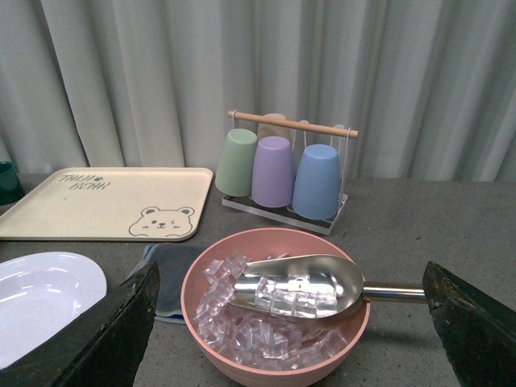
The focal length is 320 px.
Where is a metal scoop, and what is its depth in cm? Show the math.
Location: (318, 273)
Edges: (322, 328), (338, 257)
Span in the image = sqrt((338 - 322)**2 + (328 - 257)**2) = 73 px
Physical span ~ 8.0 cm
Distance = focal length * physical span / span in the image = 320 * 8.0 / 73 = 35.1 cm
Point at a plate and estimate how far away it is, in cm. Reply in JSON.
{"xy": [47, 288], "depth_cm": 45.6}
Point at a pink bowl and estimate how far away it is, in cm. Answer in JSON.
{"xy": [256, 243], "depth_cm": 43.1}
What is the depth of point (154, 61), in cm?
64.1
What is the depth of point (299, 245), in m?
0.428
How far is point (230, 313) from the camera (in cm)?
36.5
